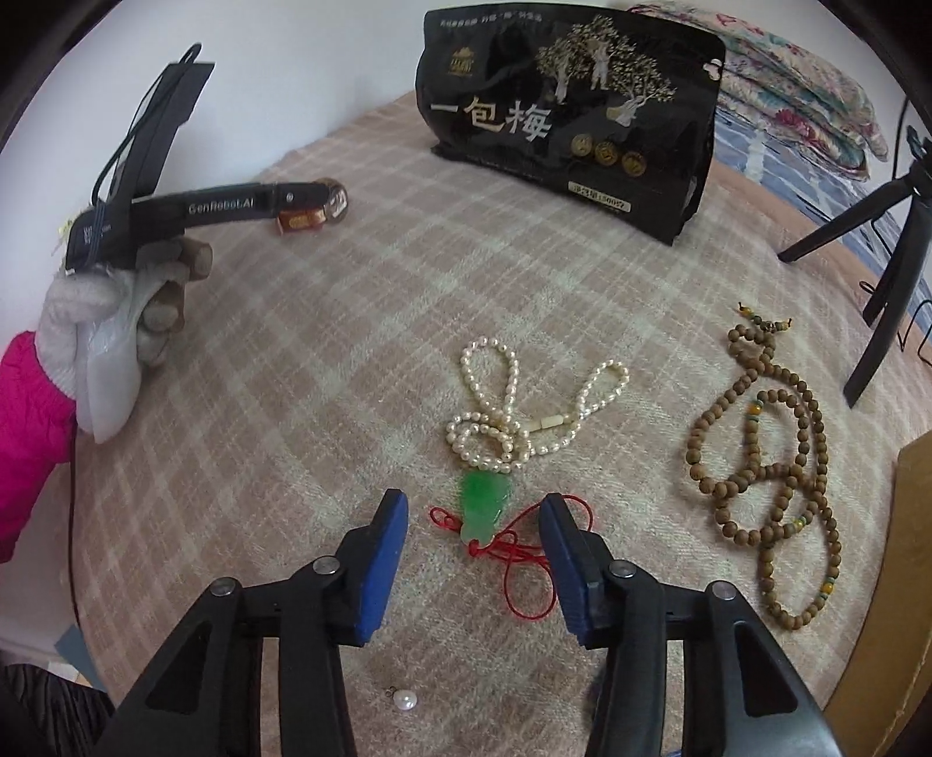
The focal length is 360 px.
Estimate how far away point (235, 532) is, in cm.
13.1
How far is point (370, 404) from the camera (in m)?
0.15
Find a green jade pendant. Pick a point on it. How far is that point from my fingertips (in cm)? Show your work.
Where the fingertips would meet: pixel (471, 503), depth ≈ 12.9 cm
Green jade pendant: pixel (483, 495), depth ≈ 13.0 cm
Ahead = object depth − fingertip depth = 13.0 − 12.9 = 0.1 cm
Right of the fingertips ≈ 0.4 cm
Down from the fingertips ≈ -0.3 cm
Total distance = √(ahead² + right² + down²) = √(0.1² + 0.4² + (-0.3)²) = 0.5 cm
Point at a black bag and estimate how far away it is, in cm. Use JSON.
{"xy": [564, 109], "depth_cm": 17.0}
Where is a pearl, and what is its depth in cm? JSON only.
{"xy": [406, 700], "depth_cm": 9.3}
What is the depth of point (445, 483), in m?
0.14
